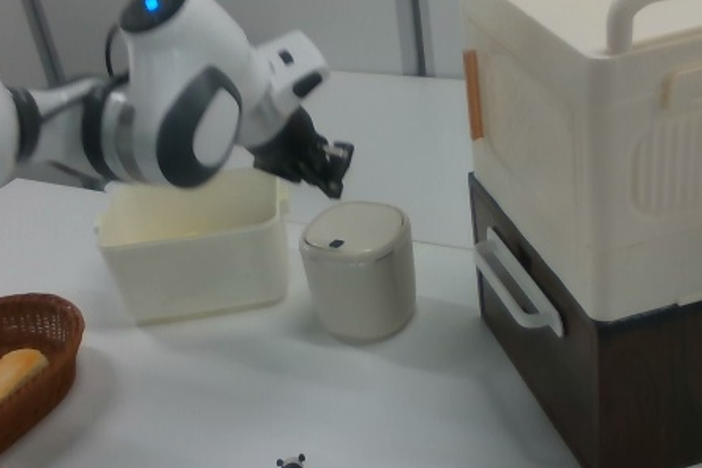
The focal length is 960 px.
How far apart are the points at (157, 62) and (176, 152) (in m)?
0.078
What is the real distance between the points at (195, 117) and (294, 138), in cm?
17.3
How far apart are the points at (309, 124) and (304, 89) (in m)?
0.062
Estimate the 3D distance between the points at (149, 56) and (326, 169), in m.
0.303
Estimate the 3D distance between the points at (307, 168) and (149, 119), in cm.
24.9
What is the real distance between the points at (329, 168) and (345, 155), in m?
0.057
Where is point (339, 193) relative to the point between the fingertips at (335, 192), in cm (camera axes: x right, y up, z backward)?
0.4, -0.3, 1.3
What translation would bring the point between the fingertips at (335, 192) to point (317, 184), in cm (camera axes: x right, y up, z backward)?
-2.0, 0.6, 3.0
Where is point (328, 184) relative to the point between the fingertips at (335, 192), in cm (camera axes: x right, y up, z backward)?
-0.7, 0.4, 4.5
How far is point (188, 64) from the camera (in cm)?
83.4
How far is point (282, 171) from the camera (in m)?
1.089
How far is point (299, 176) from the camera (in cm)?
107.3
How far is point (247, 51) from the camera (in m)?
0.891
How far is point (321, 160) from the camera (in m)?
1.038
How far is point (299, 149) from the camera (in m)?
0.999
